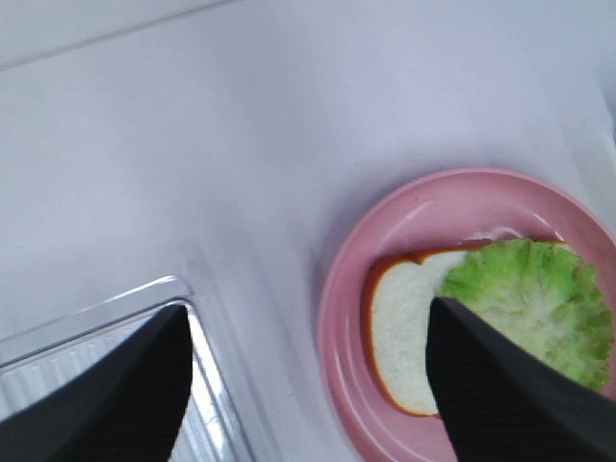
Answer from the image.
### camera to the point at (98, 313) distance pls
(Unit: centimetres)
That's 28.4 cm.

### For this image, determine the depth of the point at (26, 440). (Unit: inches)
It's roughly 2.5 in from the lens.

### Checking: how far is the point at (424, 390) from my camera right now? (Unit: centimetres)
28.5 cm from the camera.

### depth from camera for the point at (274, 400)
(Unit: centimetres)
Close to 29.6 cm.

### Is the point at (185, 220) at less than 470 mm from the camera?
Yes

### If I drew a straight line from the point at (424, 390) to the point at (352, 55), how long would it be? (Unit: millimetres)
I'd say 213 mm.

